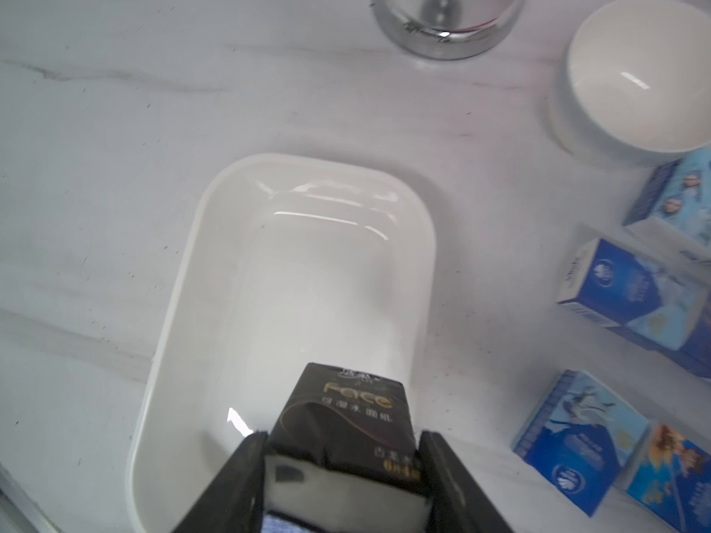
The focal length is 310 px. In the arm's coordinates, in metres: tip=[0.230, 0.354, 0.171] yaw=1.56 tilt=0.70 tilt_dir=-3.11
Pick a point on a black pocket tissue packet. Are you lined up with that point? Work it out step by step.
Black pocket tissue packet: pixel (344, 413)
Where the gripper would land if it went straight down: (346, 449)
Offset right in the image ≈ 0.000 m
Offset up in the image ≈ 0.010 m
Image right, in the arm's axes = (cos(yaw), sin(yaw)) = (cos(1.56), sin(1.56)) = (0.011, 1.000)
Image up, in the arm's axes = (-sin(yaw), cos(yaw)) = (-1.000, 0.011)
Move = offset right * image right + offset up * image up = 0.000 * (0.011, 1.000) + 0.010 * (-1.000, 0.011) = (-0.010, 0.000) m
Target = tip + move = (0.230, 0.354) + (-0.010, 0.000) = (0.220, 0.354) m
Length of the move = sqrt((-0.010)^2 + 0.000^2) = 0.010 m
Lined up (within 0.02 m)? 0.010 < 0.02, so yes
